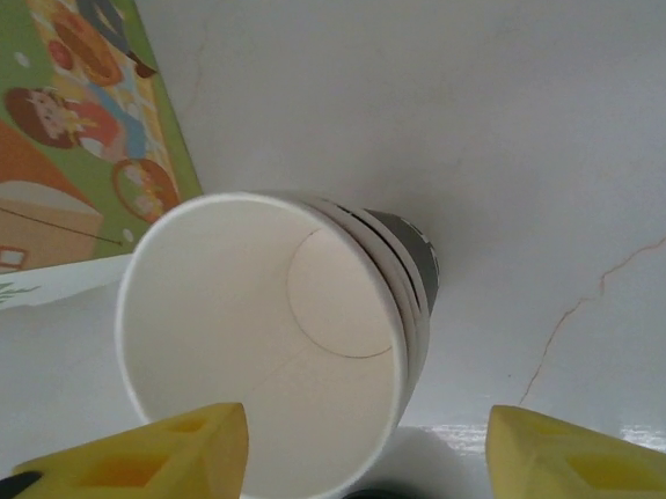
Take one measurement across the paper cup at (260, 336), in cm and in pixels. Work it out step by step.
True span ≈ 9.0 cm
Endpoints: (139, 244), (389, 435)
Apparent span = sqrt((389 - 139)^2 + (435 - 244)^2) = 315 px
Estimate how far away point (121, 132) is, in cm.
24.5
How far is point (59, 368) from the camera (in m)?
0.356
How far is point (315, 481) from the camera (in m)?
0.127
